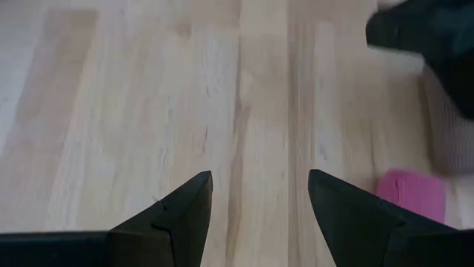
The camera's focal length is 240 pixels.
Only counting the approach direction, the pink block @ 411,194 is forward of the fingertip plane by 4 cm.
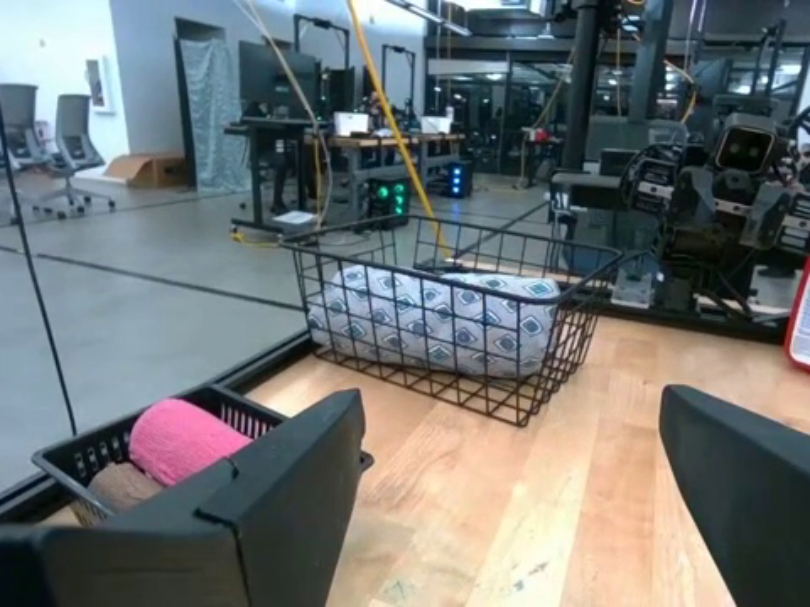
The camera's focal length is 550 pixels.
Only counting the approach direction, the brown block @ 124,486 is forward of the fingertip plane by 14 cm.
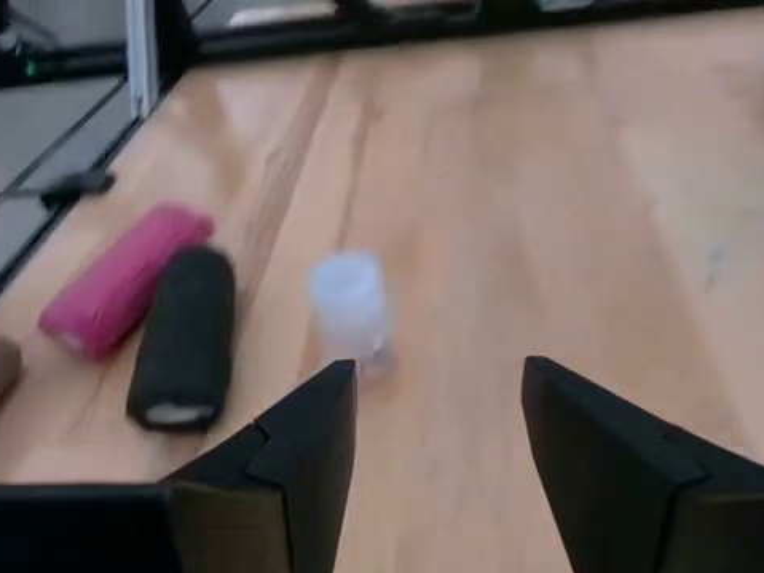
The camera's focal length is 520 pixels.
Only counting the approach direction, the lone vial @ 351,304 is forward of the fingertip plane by 11 cm.
